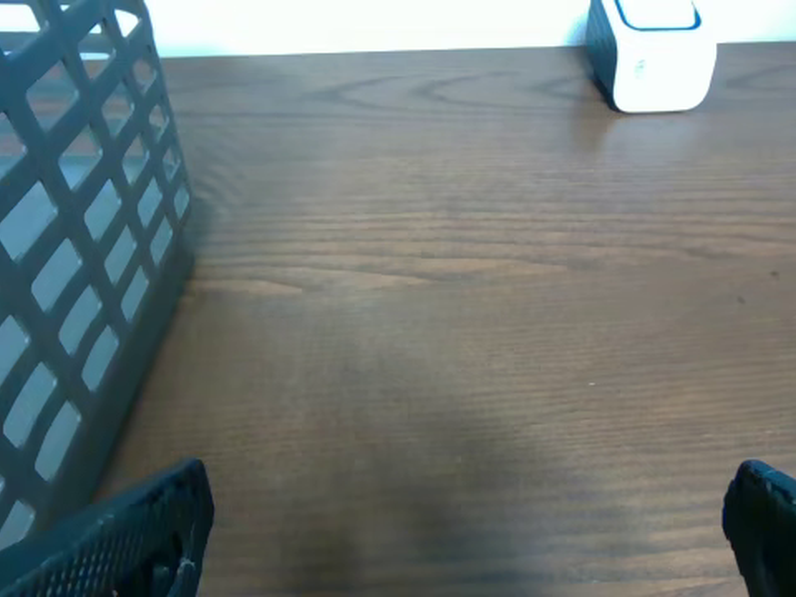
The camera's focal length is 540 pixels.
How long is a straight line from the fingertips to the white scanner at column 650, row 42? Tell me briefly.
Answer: Something like 436 mm.
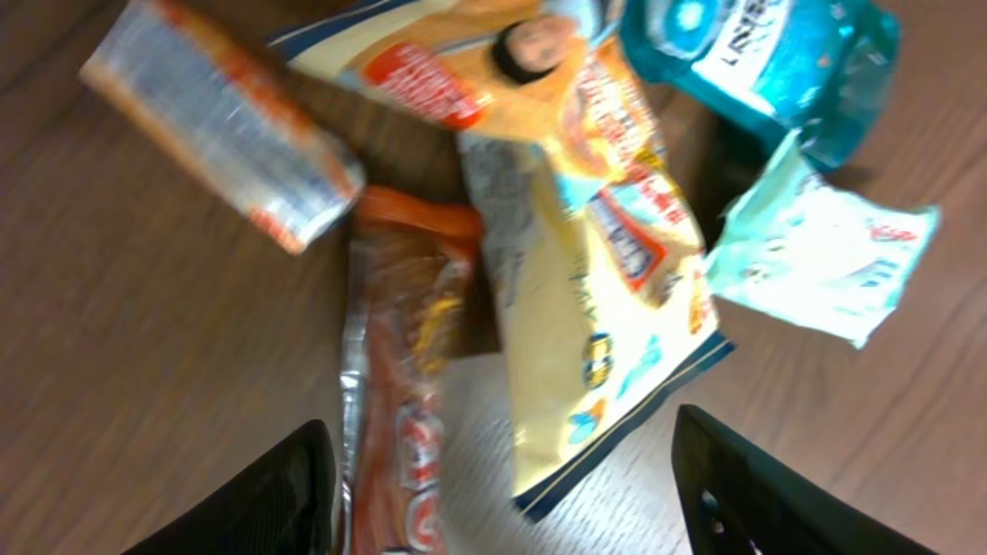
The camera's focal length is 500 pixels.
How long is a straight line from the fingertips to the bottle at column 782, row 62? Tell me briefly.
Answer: Something like 205 mm.
